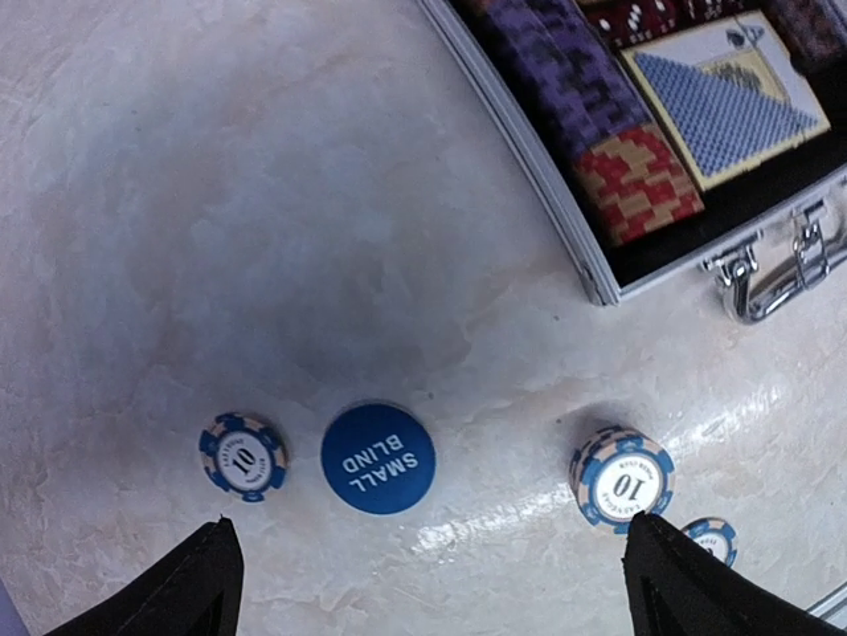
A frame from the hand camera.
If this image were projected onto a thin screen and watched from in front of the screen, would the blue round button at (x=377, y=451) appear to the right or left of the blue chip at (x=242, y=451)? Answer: right
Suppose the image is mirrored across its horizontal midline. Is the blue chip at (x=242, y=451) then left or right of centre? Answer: left
